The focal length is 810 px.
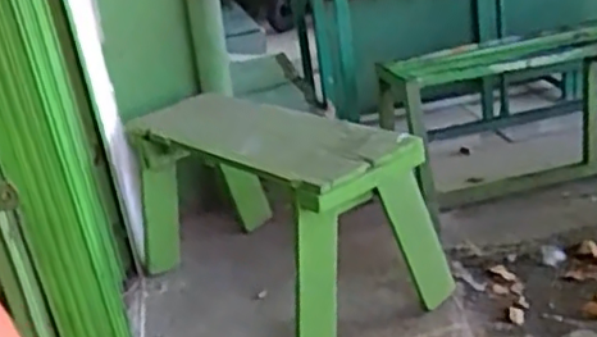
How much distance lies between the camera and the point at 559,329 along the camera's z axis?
1804mm

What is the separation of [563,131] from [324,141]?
1.46 metres

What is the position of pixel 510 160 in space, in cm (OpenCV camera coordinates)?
(73.1, -2.5, 279.8)

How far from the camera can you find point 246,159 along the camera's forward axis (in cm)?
168.7

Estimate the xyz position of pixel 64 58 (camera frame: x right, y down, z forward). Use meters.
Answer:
(-0.523, -0.245, 1.817)

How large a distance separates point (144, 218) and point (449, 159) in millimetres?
1188

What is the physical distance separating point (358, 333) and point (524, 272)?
60.4cm

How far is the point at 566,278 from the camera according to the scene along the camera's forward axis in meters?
2.04

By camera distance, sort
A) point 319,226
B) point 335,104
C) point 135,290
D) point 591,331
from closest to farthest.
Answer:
point 319,226, point 591,331, point 135,290, point 335,104

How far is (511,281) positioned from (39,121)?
3.906 feet

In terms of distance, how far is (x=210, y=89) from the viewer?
7.297 feet

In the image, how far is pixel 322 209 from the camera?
1.49m

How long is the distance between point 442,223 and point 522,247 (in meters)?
0.31

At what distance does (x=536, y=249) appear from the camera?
81.40 inches

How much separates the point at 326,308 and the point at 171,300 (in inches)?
21.18

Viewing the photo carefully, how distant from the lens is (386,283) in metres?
1.80

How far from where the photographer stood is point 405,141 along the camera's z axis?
1.59m

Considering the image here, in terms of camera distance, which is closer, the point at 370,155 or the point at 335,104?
the point at 370,155

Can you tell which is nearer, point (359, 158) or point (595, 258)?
point (359, 158)

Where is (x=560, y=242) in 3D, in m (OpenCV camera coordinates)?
(0.703, 0.200, 2.166)

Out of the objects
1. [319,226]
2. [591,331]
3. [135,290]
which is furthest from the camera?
[135,290]

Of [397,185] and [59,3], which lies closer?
[397,185]

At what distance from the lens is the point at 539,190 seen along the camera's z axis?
2291 millimetres
